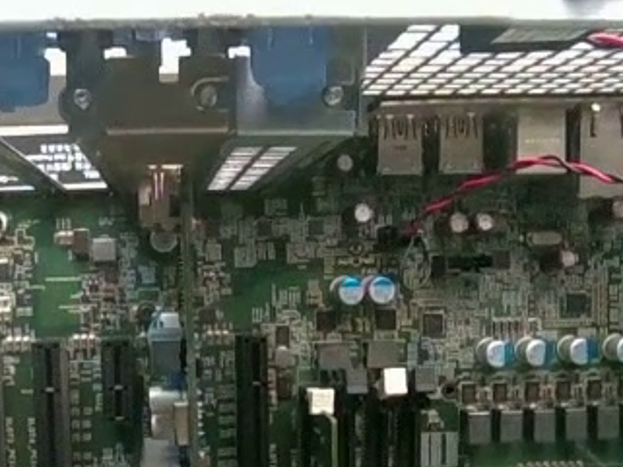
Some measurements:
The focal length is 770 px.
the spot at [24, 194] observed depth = 22.3 cm
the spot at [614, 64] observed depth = 18.5 cm
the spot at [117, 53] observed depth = 12.0 cm
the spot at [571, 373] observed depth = 25.3 cm
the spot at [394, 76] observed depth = 18.7 cm
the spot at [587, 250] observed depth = 25.6 cm
